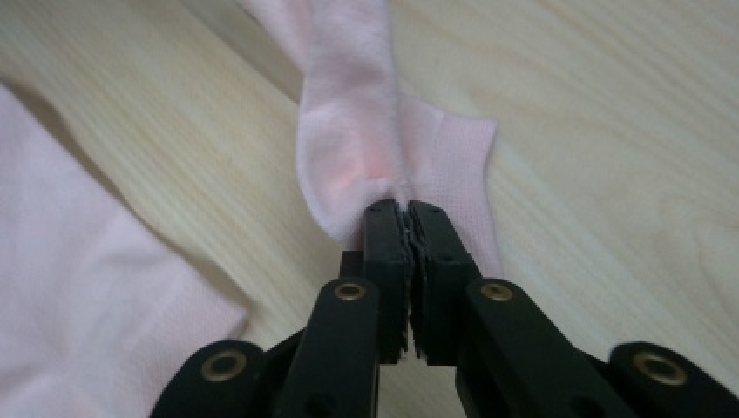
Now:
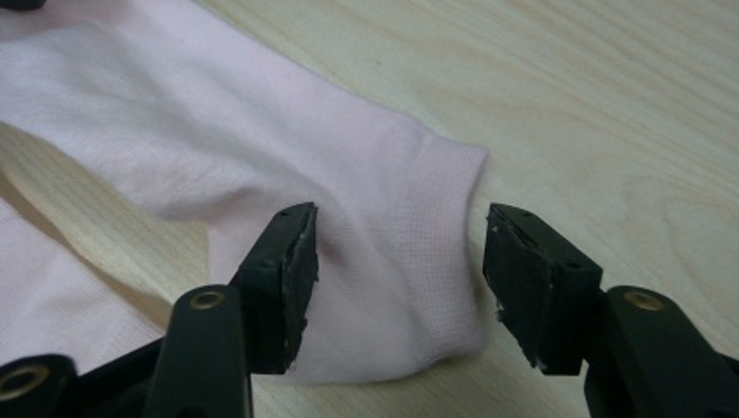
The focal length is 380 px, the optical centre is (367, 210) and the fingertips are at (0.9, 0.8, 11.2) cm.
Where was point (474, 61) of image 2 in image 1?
[528, 71]
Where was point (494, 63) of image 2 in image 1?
[546, 75]
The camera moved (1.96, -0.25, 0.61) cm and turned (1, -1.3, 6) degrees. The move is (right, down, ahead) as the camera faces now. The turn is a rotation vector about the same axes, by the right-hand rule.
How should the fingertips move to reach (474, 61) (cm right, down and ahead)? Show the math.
Same point in image 1: (528, 71)
Lens distortion: small
With the camera's turn undone = (528, 71) rotated by (-1, 1.3, -6) degrees = (522, 61)
Parallax in x = 522 - 474 = 48 px
Pixels from centre = 522 - 367 = 155 px
Depth = (focal length * move right - pixels from centre * move ahead) / parallax = (380 * 1.96 - 155 * 0.61) / 48 = (744.8 - 94.55) / 48 = 650.25 / 48 = 13.5 cm
Right of the camera = (x - centre x) * depth / focal length = (474 - 367) * 13.5 / 380 = 3.8 cm
Down from the camera = (y - centre y) * depth / focal length = (61 - 210) * 13.5 / 380 = -5.3 cm
From the fingertips = (right, down, depth) - fingertips = (3.8, -5.3, 13.5) - (0.9, 0.8, 11.2) = (2.9, -6.1, 2.3) cm
If I closed now, would that point be between the fingertips? no
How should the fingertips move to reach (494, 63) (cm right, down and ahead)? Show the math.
Same point in image 1: (546, 75)
Lens distortion: small
With the camera's turn undone = (546, 75) rotated by (-1, 1.3, -6) degrees = (541, 63)
Parallax in x = 541 - 494 = 47 px
Pixels from centre = 541 - 367 = 174 px
Depth = (focal length * move right - pixels from centre * move ahead) / parallax = (380 * 1.96 - 174 * 0.61) / 47 = (744.8 - 106.14) / 47 = 638.66 / 47 = 13.6 cm
Right of the camera = (x - centre x) * depth / focal length = (494 - 367) * 13.6 / 380 = 4.5 cm
Down from the camera = (y - centre y) * depth / focal length = (63 - 210) * 13.6 / 380 = -5.3 cm
From the fingertips = (right, down, depth) - fingertips = (4.5, -5.3, 13.6) - (0.9, 0.8, 11.2) = (3.6, -6.1, 2.4) cm
If I closed now, would that point be between the fingertips? no
